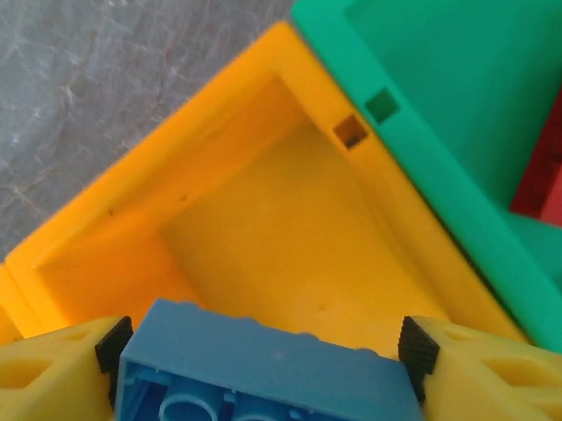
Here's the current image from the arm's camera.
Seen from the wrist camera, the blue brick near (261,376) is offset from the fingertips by 1 mm to the left.
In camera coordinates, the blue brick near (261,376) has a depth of 73 mm.
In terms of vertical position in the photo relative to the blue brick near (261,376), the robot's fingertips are further up.
